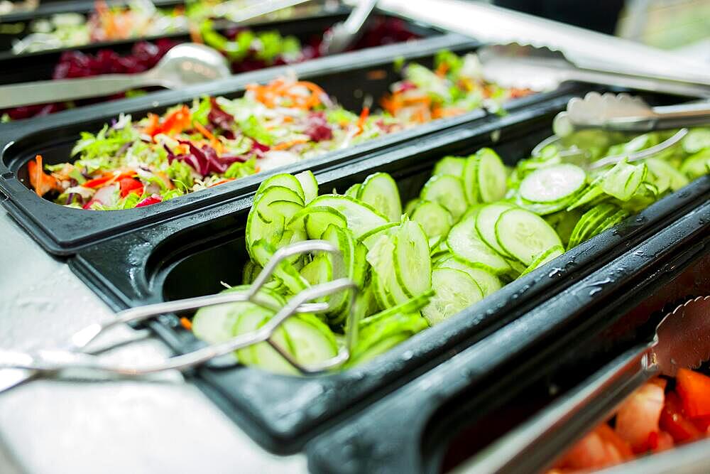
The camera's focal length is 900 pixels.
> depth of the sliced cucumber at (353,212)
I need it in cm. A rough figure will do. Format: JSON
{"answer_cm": 50}
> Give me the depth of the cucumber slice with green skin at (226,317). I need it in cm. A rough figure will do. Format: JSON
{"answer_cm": 43}
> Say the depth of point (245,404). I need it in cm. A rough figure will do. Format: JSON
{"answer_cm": 38}
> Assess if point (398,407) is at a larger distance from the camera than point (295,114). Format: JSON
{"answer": false}
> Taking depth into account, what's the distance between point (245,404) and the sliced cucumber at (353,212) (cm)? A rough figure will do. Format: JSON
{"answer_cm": 15}
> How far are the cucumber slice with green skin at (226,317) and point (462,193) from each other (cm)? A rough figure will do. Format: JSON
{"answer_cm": 22}
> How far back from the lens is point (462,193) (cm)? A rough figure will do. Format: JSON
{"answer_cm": 59}
